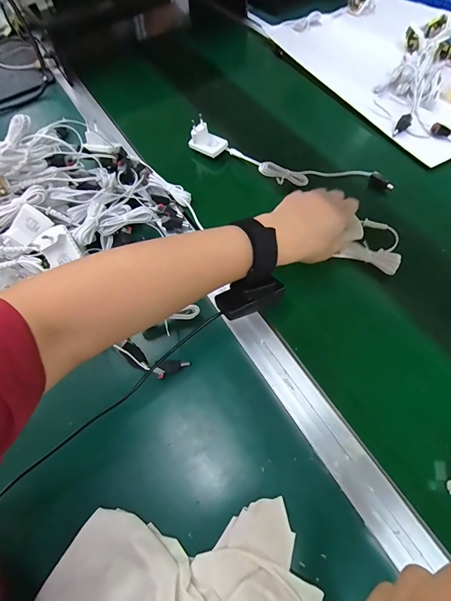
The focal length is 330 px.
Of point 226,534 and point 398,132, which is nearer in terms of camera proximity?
point 226,534

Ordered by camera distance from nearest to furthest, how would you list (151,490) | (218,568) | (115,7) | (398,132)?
1. (218,568)
2. (151,490)
3. (398,132)
4. (115,7)

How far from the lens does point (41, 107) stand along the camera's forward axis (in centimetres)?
69.7

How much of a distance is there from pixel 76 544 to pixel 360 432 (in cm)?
37.7

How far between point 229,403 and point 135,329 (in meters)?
0.14

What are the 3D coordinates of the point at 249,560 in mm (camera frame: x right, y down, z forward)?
(20, 222, 278)

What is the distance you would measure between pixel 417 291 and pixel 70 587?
20.30 inches

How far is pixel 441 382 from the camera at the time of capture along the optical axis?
442 millimetres

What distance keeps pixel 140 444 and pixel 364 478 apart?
222mm

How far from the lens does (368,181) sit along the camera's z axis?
19.85 inches

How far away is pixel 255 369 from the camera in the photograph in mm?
364

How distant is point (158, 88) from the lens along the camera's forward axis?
87.8cm

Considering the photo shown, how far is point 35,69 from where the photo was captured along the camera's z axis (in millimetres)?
734

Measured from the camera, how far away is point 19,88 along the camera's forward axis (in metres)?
0.72

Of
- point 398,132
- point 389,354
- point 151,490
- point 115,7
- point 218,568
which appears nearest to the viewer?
point 218,568

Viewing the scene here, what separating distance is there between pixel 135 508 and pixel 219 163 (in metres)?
0.51

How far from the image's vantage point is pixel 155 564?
0.27 meters

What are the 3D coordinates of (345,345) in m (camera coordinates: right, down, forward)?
(0.183, 0.068, 0.497)

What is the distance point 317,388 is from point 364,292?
0.642 feet

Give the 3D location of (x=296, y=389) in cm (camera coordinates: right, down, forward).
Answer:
(7.8, 9.8, 35.7)

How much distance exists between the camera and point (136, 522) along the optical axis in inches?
11.74

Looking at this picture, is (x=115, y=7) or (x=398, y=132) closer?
(x=398, y=132)

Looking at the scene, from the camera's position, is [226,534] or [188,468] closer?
[226,534]
